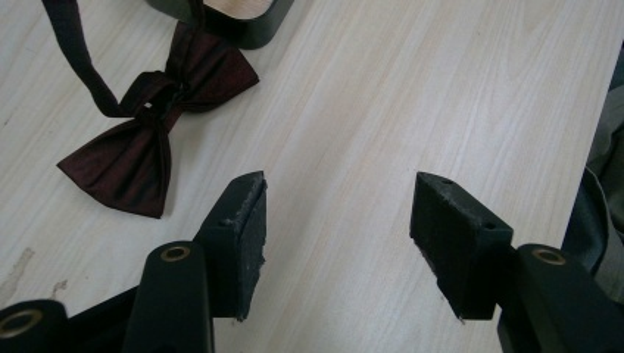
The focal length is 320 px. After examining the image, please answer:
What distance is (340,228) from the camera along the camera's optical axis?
195 millimetres

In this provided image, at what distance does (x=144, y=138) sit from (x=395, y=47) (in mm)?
171

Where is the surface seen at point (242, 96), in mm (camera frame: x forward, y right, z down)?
(205, -45, -51)

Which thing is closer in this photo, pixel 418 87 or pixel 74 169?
pixel 74 169

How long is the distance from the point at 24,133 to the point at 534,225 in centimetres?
32.2

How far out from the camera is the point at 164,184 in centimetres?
18.4

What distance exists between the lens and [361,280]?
0.190m

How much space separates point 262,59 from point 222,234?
0.166 m

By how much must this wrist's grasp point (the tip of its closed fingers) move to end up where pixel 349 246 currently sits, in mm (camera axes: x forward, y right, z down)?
(80, 13, 35)

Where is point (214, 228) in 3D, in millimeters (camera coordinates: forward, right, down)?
(72, -22, 12)

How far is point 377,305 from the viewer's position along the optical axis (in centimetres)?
18.8

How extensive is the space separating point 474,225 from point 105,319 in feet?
0.258

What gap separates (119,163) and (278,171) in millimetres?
89

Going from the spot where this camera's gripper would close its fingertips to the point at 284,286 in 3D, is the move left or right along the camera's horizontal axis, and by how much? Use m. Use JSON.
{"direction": "left", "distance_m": 0.026}

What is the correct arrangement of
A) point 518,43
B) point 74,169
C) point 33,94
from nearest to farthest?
point 74,169
point 33,94
point 518,43

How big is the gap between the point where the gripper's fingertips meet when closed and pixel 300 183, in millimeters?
86

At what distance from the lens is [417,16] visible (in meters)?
0.226

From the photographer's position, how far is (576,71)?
8.98 inches

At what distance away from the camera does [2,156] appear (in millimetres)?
187

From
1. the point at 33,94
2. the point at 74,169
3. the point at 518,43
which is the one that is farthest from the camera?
the point at 518,43

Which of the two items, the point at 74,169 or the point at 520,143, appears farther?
the point at 520,143

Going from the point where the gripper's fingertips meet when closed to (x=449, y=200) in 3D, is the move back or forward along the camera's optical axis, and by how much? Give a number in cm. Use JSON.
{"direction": "back", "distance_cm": 3.2}

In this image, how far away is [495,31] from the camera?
9.00 inches

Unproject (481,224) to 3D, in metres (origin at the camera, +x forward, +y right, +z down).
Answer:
(0.070, 0.038, 0.011)

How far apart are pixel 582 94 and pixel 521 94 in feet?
0.150

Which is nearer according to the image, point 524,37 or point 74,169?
point 74,169

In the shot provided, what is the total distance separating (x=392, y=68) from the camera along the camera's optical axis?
0.217 meters
